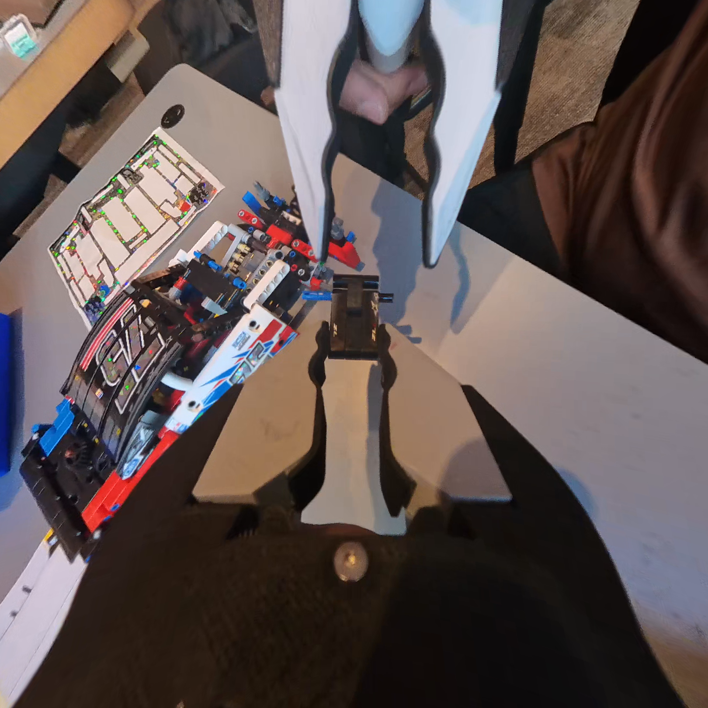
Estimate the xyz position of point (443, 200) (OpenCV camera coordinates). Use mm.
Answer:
(36, -62, 120)

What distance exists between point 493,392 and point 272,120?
1.091ft

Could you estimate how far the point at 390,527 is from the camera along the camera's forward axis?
181 millimetres

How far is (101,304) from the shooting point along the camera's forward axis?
0.305 metres

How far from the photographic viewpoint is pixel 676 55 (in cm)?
17.9

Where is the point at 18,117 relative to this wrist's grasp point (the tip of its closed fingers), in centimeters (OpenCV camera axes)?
(-36.6, -24.3, 17.1)

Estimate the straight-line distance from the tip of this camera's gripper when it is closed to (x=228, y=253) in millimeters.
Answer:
133

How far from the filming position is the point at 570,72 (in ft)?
3.154

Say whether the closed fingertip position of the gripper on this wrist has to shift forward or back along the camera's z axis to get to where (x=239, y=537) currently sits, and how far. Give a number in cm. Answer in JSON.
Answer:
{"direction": "back", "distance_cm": 9.3}

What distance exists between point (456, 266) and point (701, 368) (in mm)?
141

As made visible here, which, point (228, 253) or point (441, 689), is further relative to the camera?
point (228, 253)

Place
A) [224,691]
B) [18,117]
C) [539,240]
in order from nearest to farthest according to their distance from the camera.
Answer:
[224,691] → [539,240] → [18,117]

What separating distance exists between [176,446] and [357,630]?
0.057 meters

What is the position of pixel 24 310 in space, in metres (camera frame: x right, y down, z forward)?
(-0.383, -0.051, 0.345)

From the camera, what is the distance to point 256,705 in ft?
0.121

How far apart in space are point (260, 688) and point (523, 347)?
0.633 ft

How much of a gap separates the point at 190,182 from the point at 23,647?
42.7 centimetres

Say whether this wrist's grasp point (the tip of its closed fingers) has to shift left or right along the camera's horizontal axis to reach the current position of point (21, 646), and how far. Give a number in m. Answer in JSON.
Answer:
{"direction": "left", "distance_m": 0.259}

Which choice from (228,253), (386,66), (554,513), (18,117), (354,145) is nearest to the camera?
(554,513)

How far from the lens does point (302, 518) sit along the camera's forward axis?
0.646ft

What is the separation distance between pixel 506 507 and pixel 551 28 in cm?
164.2

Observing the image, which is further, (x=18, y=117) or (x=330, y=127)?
(x=18, y=117)

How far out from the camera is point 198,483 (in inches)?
2.59

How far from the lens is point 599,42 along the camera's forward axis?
956mm

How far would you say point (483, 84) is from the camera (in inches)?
4.26

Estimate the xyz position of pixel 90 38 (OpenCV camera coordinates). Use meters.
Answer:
(-0.288, -0.345, 0.325)

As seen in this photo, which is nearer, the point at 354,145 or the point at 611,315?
the point at 611,315
